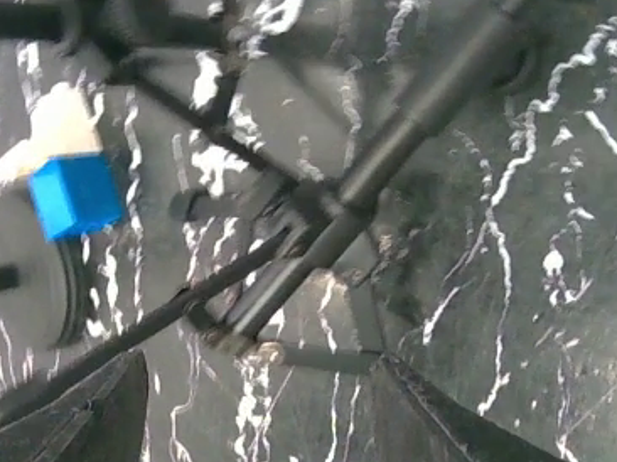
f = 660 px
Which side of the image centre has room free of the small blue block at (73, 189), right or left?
right
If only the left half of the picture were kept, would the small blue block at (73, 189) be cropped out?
no
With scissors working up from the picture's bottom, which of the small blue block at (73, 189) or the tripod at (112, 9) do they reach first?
the small blue block
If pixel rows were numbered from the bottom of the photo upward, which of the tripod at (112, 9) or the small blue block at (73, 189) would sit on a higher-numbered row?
the tripod
